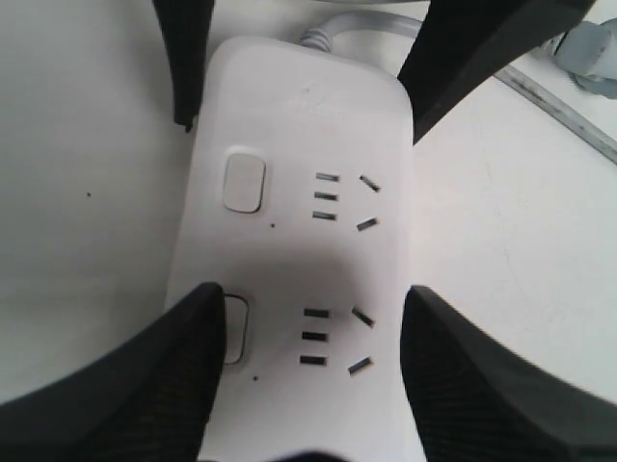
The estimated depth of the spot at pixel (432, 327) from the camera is 3.8 in.
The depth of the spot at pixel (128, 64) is 6.6 in.
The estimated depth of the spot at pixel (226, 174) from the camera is 5.5 in.
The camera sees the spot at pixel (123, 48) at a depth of 6.6 in.
